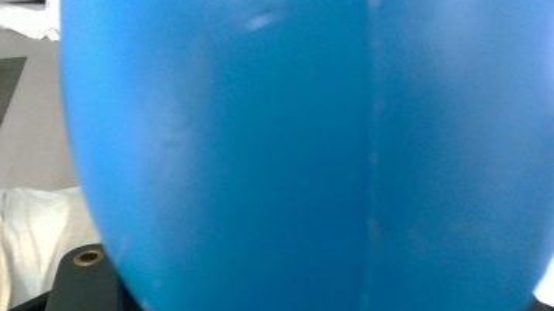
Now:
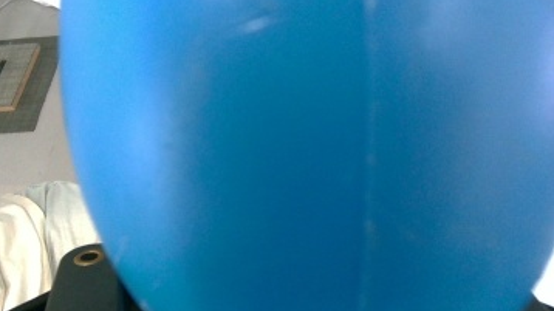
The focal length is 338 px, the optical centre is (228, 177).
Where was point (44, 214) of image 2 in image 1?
[1, 217]
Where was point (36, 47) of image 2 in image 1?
out of view
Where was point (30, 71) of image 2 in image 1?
out of view
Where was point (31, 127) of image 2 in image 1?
out of view
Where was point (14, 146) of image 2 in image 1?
out of view
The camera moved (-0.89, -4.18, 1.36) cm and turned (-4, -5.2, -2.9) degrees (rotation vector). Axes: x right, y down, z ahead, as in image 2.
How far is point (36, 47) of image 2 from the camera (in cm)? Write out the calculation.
Same point in image 1: out of view, so can't triangulate
Depth by eye: about 147.0 cm
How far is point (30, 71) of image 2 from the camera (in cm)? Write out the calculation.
Same point in image 1: out of view, so can't triangulate
Depth by eye: about 139.3 cm
